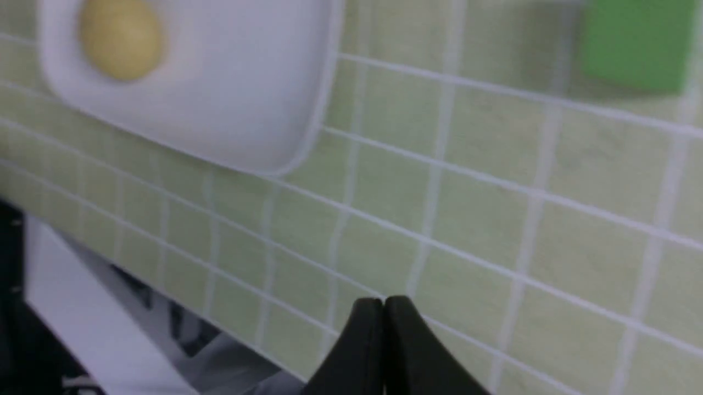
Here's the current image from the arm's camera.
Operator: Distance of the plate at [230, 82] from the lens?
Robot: 0.300 m
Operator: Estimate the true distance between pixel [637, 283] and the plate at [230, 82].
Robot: 0.240 m
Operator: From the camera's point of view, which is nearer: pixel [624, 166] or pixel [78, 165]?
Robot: Pixel [624, 166]
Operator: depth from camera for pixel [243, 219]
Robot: 0.322 m
